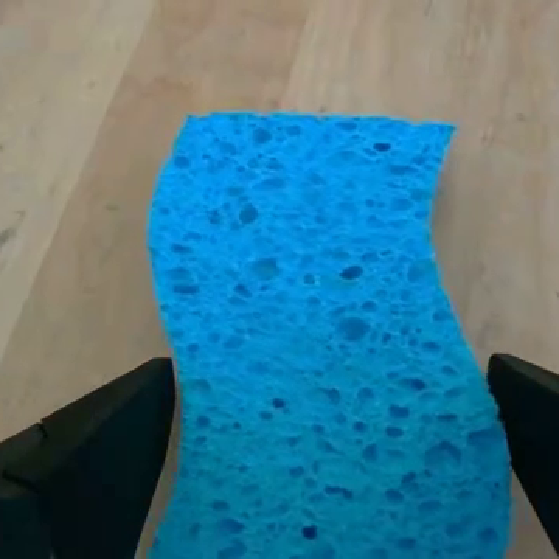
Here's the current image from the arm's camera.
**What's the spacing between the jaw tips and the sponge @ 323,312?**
1.5 centimetres

